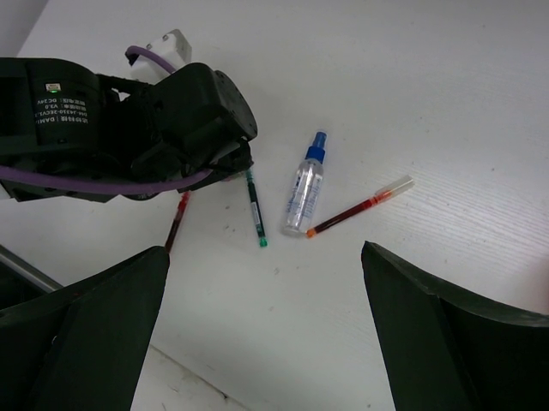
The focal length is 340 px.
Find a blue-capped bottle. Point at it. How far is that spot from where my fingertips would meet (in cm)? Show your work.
Where the fingertips would meet: at (264, 251), depth ≈ 14.9 cm
Blue-capped bottle: at (305, 188), depth ≈ 41.7 cm
Ahead = object depth − fingertip depth = 41.7 − 14.9 = 26.8 cm
Right of the fingertips ≈ 4.1 cm
Down from the fingertips ≈ -4.3 cm
Total distance = √(ahead² + right² + down²) = √(26.8² + 4.1² + (-4.3)²) = 27.5 cm
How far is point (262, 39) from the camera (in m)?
0.498
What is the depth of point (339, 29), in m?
0.470
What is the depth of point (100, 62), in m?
0.568
